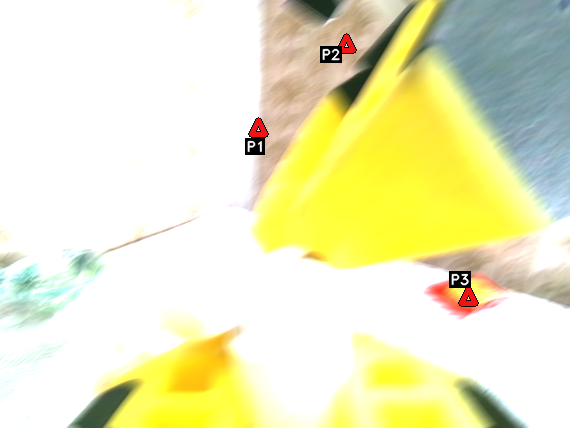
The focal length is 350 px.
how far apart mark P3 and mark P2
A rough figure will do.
506mm.
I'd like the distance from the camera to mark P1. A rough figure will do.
830mm.
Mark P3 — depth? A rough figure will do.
524mm.
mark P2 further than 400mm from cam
Yes.
